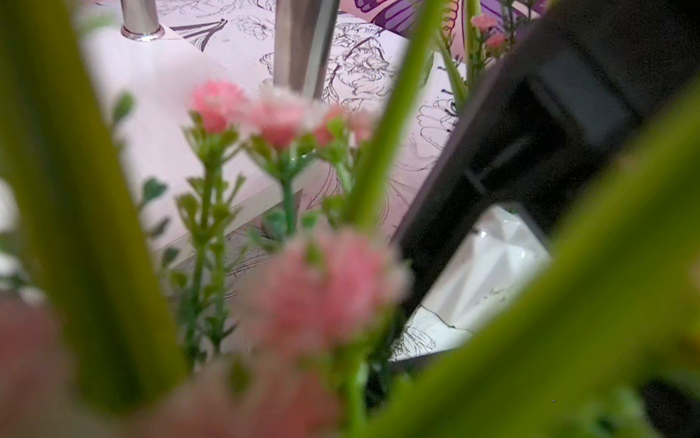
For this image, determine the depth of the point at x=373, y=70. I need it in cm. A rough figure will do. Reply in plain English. The camera is separated from the point at x=373, y=70 by 47 centimetres.
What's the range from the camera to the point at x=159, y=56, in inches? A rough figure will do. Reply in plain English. The point at x=159, y=56 sits 10 inches from the camera.
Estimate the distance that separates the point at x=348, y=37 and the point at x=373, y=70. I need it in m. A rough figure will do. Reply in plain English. The vector from the point at x=348, y=37 to the point at x=373, y=70 has a length of 0.08 metres.
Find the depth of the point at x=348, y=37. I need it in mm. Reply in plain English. The range from the camera to the point at x=348, y=37 is 517 millimetres.
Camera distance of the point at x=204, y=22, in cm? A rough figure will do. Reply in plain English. The point at x=204, y=22 has a depth from the camera of 46 centimetres.
